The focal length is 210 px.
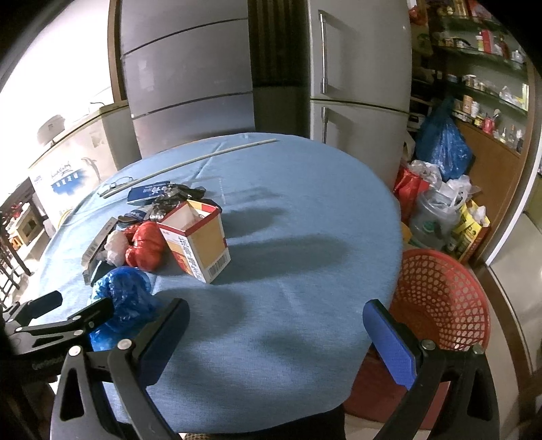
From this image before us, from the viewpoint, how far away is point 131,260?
0.742 ft

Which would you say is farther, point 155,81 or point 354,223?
point 155,81

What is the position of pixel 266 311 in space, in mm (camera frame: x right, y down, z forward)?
(-8, 82, 213)

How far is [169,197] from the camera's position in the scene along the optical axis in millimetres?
282

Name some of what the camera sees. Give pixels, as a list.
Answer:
- red mesh basket (440,297)

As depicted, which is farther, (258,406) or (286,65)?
(286,65)

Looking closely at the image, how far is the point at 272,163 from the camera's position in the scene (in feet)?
1.37

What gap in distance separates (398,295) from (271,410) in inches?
13.33

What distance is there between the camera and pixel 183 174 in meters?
0.45

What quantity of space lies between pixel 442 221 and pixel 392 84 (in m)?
0.69

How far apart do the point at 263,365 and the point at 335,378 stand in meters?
0.07

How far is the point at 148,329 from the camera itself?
0.260 feet

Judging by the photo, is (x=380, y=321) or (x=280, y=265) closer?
(x=380, y=321)

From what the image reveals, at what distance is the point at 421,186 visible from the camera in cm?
89.7

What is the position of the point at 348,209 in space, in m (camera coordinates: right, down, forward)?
(0.119, -0.042, 0.317)

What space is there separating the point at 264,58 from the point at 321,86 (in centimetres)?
77.4

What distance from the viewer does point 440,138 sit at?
2.884 ft

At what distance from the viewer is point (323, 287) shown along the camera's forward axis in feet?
0.77
